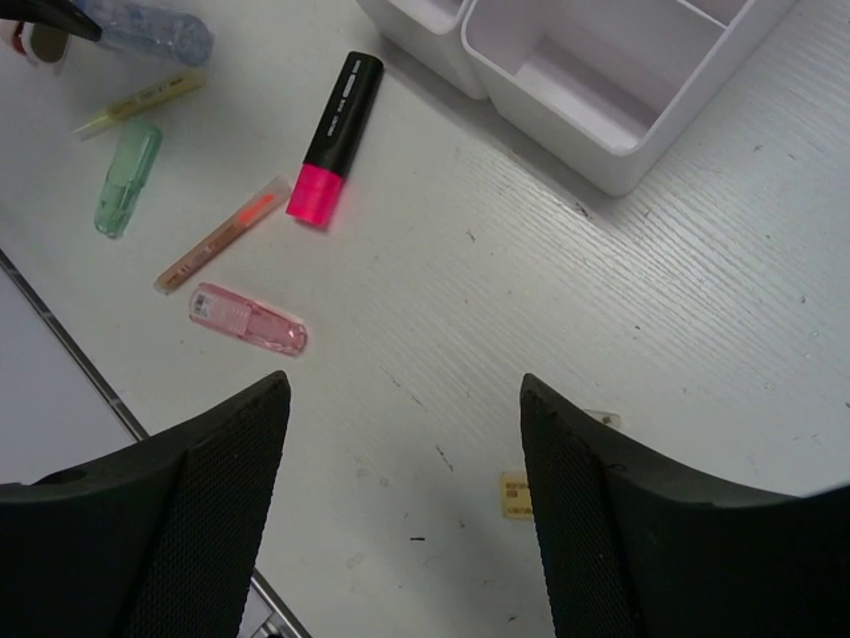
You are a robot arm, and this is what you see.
| fingertips to the yellow pen at x=190, y=80 along approach axis | 0.268 m |
| forward reach from the jaw tips to the pink-capped marker at x=222, y=311 | 0.134 m |
| lateral correction for the pink-capped marker at x=222, y=311 | left 0.124 m |
| the yellow pen at x=190, y=80 sideways distance from gripper | left 0.155 m |
